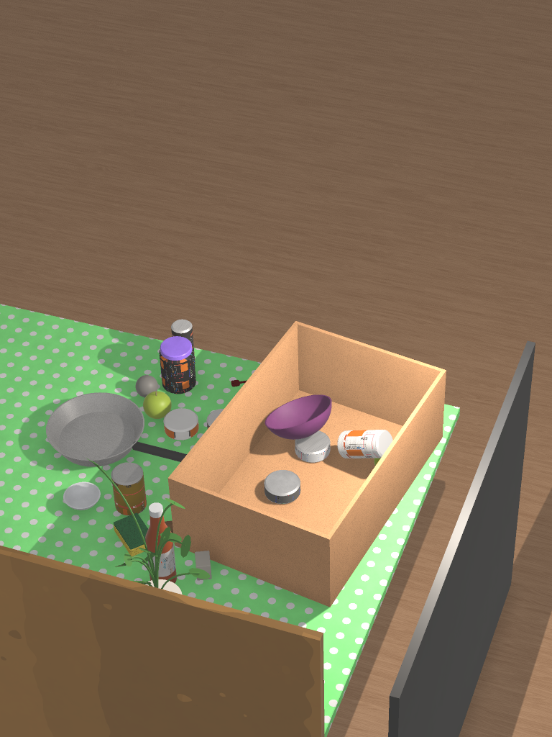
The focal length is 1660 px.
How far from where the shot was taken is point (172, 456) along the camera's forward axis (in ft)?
12.922

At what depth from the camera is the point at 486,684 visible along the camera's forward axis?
425.0 centimetres

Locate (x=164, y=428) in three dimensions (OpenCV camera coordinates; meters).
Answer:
(-0.272, 0.147, 4.070)

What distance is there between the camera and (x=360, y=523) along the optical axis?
144.51 inches

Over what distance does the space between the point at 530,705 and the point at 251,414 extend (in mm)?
1049

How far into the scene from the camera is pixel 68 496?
12.849ft

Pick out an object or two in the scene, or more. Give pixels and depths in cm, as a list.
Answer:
- sponge [131,533]: 379.9 cm
- ball [146,385]: 414.5 cm

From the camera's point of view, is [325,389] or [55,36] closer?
[325,389]

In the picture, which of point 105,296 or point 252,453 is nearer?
point 252,453

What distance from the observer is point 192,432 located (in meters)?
4.059

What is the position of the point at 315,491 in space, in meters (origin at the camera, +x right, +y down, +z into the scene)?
(0.094, 0.289, 3.921)

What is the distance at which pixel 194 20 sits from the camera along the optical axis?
22.230 feet

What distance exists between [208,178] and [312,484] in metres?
2.243

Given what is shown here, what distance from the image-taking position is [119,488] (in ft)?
12.537

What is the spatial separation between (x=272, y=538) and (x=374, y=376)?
59.2cm

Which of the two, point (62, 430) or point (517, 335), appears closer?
point (62, 430)

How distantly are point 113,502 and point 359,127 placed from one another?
8.666 feet

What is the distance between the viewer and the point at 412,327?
530.5 cm
